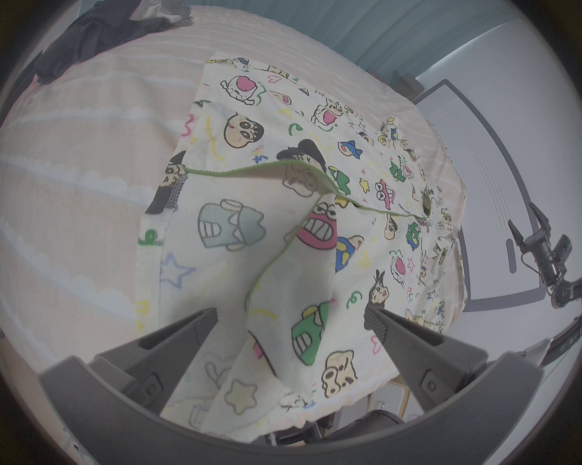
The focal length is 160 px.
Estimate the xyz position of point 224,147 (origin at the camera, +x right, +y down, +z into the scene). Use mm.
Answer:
(-56, -73, 118)

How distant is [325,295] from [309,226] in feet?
0.19

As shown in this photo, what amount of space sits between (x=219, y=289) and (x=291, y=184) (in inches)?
4.05

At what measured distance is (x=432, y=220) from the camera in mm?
314

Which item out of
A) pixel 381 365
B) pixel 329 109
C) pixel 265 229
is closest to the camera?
pixel 265 229

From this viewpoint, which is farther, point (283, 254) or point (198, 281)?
point (283, 254)

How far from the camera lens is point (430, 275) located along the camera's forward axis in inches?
9.38

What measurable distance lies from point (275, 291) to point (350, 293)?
0.245ft

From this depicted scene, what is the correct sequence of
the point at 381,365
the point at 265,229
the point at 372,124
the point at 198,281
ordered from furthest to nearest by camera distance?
1. the point at 372,124
2. the point at 381,365
3. the point at 265,229
4. the point at 198,281

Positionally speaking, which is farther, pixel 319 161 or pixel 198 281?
pixel 319 161

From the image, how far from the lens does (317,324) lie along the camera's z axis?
0.10 meters

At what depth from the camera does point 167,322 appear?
0.07 metres

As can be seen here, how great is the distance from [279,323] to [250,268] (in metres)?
0.04

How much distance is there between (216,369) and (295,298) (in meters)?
0.07

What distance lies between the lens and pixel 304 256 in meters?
0.12

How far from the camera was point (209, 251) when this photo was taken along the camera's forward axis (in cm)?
9.3

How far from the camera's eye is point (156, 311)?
0.236ft

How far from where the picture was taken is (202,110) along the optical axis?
10.7 cm

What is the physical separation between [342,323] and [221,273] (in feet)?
0.37

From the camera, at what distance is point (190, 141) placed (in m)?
0.10

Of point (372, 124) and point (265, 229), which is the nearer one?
point (265, 229)

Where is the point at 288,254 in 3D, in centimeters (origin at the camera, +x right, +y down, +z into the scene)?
(-0.2, 1.7, 12.0)

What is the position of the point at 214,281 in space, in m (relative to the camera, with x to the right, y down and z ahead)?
(-0.048, 0.031, 0.091)
